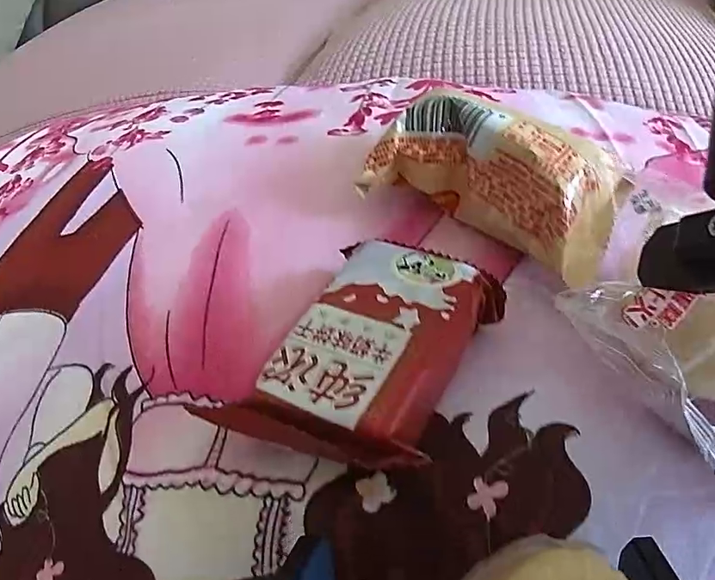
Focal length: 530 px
The spot at pixel (499, 268) sits deeper in the scene than the spot at pixel (652, 188), by 27 mm.
The distance between the lens and the spot at pixel (162, 234) is 204 mm.
The camera sees the spot at pixel (120, 516) at a depth of 131 mm.
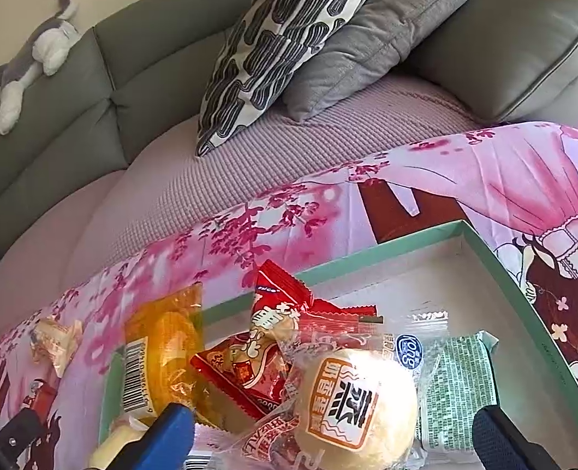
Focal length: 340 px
The spot at pixel (192, 181) sits deeper in the scene than the spot at pixel (493, 322), by 306 mm.
The distance between the lens and the spot at pixel (60, 219) is 795 mm.
The camera sees the spot at pixel (339, 382) at a depth of 110 mm.
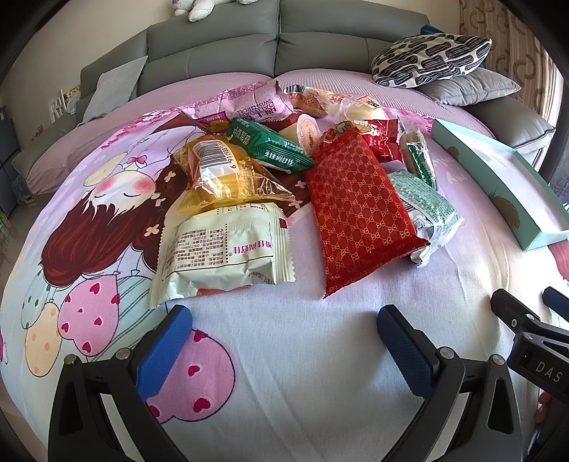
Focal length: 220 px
The spot at pixel (148, 277) sits deeper in the scene than the spot at pixel (373, 339), by 24 mm.
The distance between the lens and the spot at pixel (384, 364) is 88 mm.
The camera sees the spot at pixel (141, 300) at a depth of 111 mm.
